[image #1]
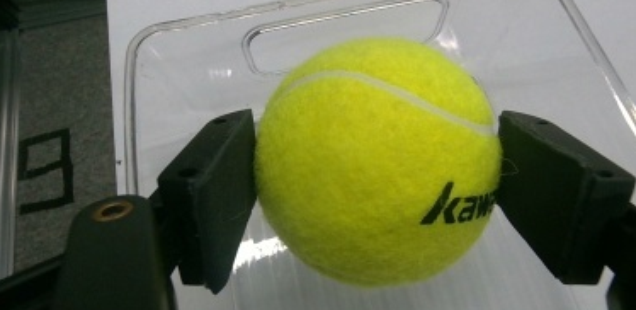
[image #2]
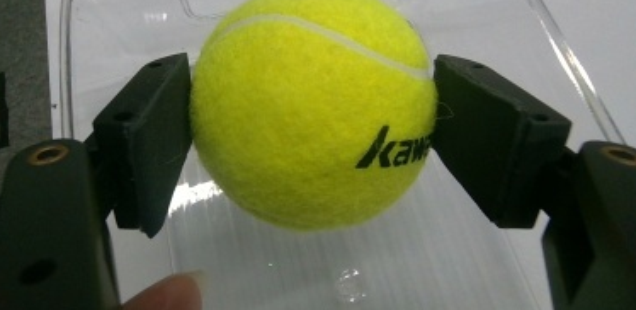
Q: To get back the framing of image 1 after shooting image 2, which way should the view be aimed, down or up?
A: up
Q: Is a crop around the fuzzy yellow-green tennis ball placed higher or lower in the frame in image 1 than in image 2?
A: lower
